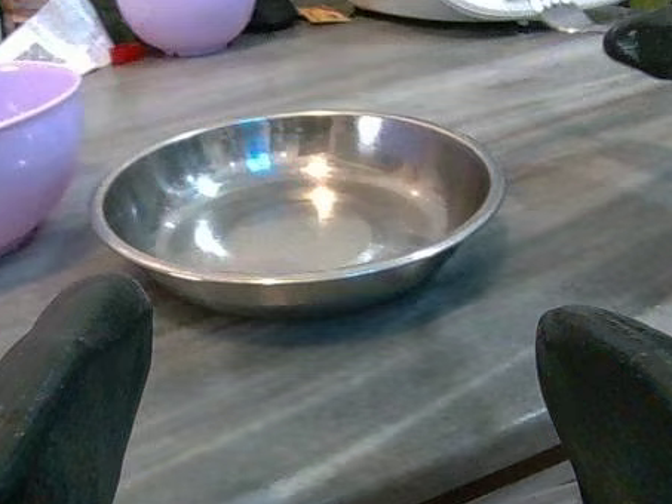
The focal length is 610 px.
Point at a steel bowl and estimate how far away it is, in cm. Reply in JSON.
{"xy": [295, 205], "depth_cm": 27.9}
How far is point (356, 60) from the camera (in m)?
0.530
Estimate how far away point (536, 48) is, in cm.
51.9
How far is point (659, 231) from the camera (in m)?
0.245
